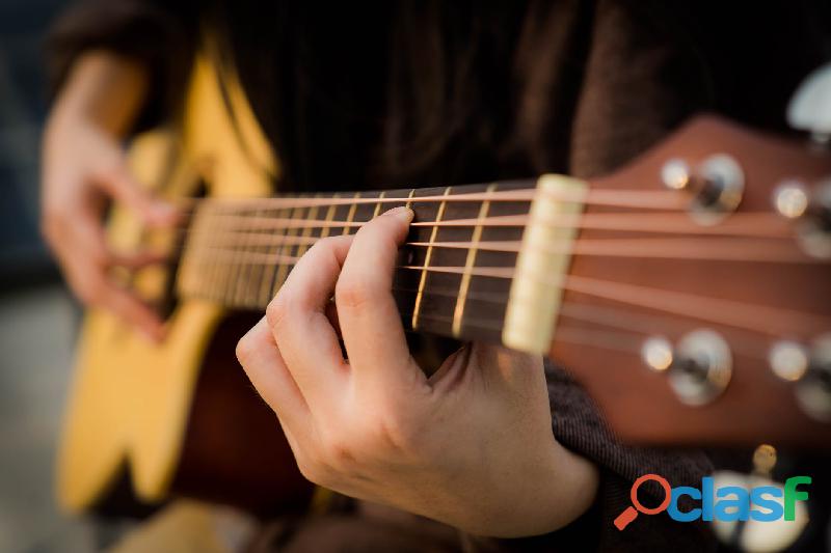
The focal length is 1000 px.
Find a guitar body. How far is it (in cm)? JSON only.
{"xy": [194, 358], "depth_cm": 69.4}
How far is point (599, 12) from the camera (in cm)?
52.6
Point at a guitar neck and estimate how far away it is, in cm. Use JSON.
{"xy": [426, 268], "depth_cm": 40.4}
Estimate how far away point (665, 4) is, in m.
0.50
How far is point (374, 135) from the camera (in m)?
0.68
